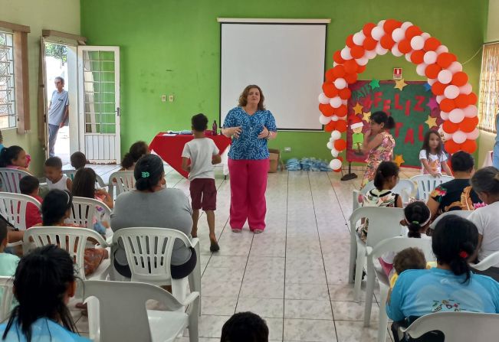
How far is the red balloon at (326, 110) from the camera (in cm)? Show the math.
Opposite edges: (319, 109), (334, 109)
Real span ≈ 24.3 cm
Span in pixels = 334 - 319 = 15 px
Focal length ≈ 580 px
Depth = focal length × real span / span in pixels = 580 × 24.3 / 15 = 939.6 cm
